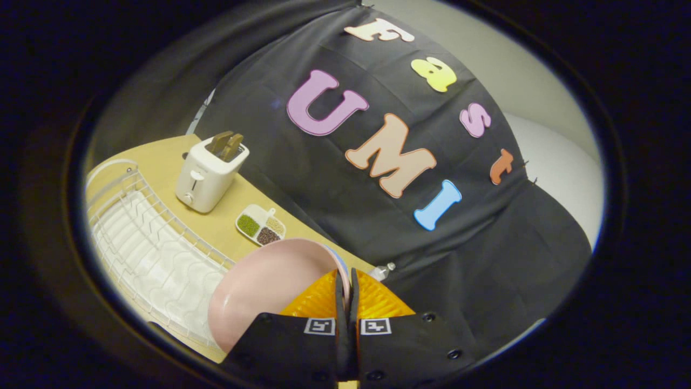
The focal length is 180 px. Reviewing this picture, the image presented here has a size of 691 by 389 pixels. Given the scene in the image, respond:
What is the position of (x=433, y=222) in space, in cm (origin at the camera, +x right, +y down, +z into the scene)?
(46.3, 12.9, 87.8)

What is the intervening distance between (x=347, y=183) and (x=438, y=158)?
1.490ft

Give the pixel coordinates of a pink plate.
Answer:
(259, 286)

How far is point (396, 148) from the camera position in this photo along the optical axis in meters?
0.714

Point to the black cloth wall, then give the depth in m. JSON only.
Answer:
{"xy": [459, 259], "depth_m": 0.905}

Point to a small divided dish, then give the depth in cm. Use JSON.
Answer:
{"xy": [261, 224], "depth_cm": 53.2}

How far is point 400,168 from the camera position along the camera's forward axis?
0.752m

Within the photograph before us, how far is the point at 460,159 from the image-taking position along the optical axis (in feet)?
2.447

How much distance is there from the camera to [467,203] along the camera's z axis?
84.9 centimetres

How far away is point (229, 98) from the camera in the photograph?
546 millimetres

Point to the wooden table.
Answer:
(162, 156)

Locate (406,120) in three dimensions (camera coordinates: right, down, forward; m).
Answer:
(0.252, -0.401, 0.663)

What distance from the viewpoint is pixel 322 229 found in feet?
2.846

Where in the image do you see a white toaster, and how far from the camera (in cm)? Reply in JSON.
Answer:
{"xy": [210, 173], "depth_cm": 31.4}

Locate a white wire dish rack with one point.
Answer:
[146, 243]

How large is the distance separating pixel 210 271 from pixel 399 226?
830 millimetres

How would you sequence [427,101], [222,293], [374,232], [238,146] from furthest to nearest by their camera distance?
[374,232]
[427,101]
[238,146]
[222,293]

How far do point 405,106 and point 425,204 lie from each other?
54.4cm

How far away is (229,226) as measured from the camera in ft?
1.430

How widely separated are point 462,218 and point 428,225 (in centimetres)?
23.0

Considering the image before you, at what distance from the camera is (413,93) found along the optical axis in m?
0.607

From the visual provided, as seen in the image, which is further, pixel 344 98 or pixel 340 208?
pixel 340 208

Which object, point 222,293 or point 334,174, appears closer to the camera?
point 222,293
